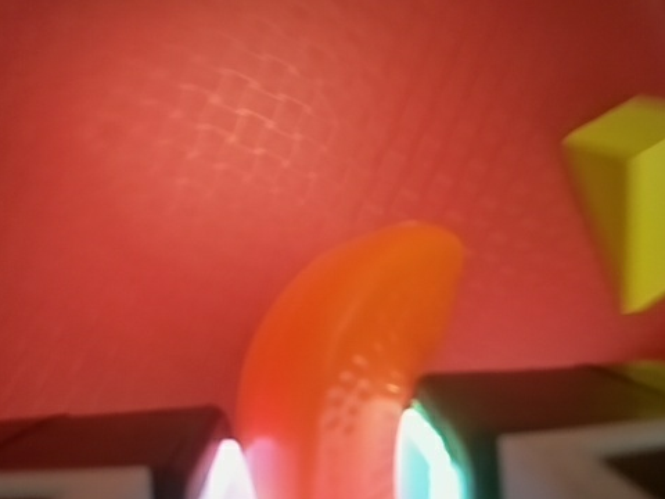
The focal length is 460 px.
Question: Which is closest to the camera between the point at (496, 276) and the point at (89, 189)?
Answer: the point at (89, 189)

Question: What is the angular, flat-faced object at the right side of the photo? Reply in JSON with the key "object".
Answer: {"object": "yellow block"}

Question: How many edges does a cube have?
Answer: Twelve edges

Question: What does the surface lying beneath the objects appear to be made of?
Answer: It looks like smooth, slightly shiny plastic with a fine texture.

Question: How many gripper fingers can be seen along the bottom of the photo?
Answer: Two gripper fingers can be seen.

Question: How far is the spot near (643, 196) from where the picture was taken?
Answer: 13 cm

